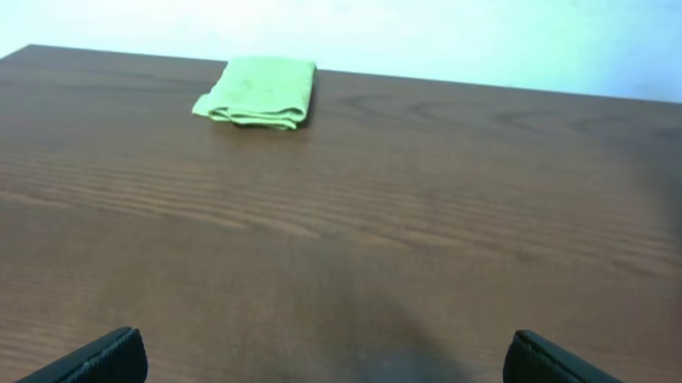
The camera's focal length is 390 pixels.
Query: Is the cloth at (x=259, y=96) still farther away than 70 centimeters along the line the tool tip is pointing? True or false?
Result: false
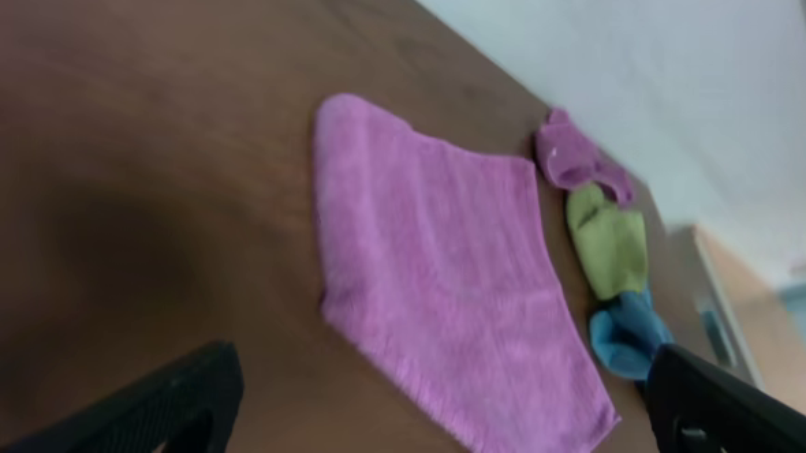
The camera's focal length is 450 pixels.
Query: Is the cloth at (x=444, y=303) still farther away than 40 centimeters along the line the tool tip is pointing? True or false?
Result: false
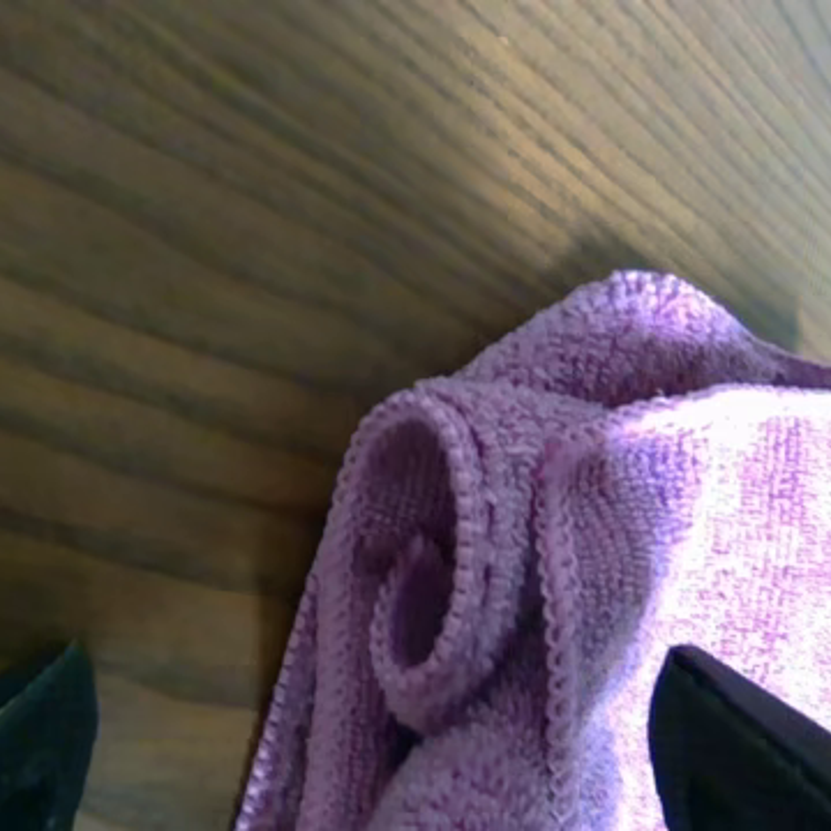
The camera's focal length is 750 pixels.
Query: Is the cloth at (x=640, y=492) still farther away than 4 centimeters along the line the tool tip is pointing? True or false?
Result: false
